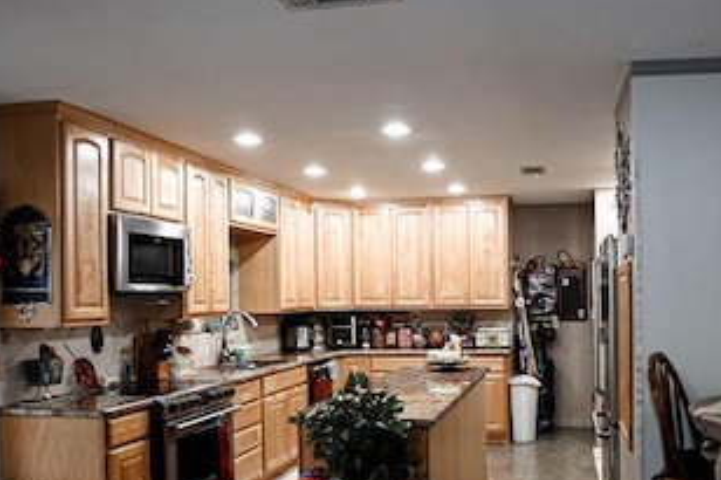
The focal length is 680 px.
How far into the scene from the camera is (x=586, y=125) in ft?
12.9

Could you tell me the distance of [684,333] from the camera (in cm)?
277

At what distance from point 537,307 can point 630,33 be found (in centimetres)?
463

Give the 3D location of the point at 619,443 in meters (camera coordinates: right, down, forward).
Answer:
(1.45, 1.14, 3.58)

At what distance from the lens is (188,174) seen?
4.88 metres

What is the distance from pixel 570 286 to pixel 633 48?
4.41 m

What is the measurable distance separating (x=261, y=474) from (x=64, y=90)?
2.95m

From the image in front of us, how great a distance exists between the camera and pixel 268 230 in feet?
19.7

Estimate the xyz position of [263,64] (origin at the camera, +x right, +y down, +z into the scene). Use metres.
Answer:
(-0.39, -0.74, 3.11)

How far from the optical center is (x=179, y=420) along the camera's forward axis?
401 cm

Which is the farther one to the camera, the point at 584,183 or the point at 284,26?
the point at 584,183

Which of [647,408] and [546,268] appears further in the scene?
[546,268]

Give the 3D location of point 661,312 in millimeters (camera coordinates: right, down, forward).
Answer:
(1312, 313, 2803)

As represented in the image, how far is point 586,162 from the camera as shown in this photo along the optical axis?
16.2ft

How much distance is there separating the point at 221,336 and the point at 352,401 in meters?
3.23

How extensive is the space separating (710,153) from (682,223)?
1.05 feet

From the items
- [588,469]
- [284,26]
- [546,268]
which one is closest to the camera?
[284,26]

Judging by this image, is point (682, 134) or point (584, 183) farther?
point (584, 183)

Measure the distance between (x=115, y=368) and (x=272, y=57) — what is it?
252 centimetres

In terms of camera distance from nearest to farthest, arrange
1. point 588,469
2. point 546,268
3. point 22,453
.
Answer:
point 22,453 < point 588,469 < point 546,268

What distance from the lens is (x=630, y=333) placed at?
299 cm

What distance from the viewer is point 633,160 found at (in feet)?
9.57

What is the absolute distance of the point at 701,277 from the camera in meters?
2.77
